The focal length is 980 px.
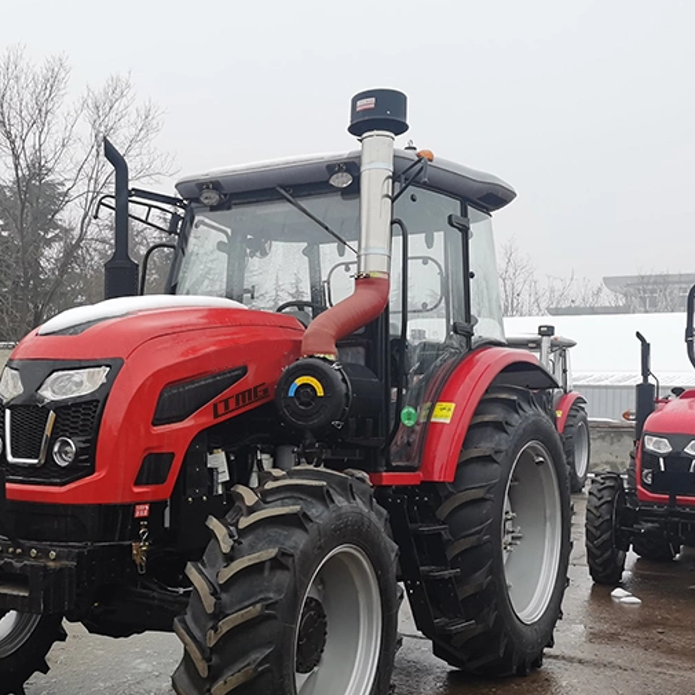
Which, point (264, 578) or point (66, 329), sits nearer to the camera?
point (264, 578)

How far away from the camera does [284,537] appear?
3.31 m

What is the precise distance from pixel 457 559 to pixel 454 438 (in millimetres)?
566

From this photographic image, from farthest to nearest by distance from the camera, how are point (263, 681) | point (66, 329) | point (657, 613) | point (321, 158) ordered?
point (657, 613) → point (321, 158) → point (66, 329) → point (263, 681)

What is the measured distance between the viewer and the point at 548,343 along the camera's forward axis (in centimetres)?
1437

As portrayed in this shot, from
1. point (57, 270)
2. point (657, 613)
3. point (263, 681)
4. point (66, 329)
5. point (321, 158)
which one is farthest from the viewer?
point (57, 270)

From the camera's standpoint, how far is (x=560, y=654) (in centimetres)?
540

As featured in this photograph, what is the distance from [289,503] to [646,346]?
5459 millimetres

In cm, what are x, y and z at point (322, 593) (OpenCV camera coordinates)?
(-10, 96, 376)

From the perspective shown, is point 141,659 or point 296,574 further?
point 141,659

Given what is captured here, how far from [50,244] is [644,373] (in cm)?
1756

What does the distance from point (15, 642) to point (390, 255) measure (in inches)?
94.3

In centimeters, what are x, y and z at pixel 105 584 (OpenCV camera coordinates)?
(-91, 89, 363)

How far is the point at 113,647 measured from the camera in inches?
211

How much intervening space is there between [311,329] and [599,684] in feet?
7.90

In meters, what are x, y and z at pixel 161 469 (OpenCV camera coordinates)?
(-0.69, 0.46, 3.63)

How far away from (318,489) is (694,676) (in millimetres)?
2731

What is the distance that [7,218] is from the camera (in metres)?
22.7

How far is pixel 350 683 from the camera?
3.68 meters

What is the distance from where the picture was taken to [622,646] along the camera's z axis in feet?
18.4

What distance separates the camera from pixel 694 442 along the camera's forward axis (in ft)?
23.6

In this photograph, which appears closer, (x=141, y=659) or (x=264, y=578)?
(x=264, y=578)

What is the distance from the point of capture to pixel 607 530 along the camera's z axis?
7.31 meters
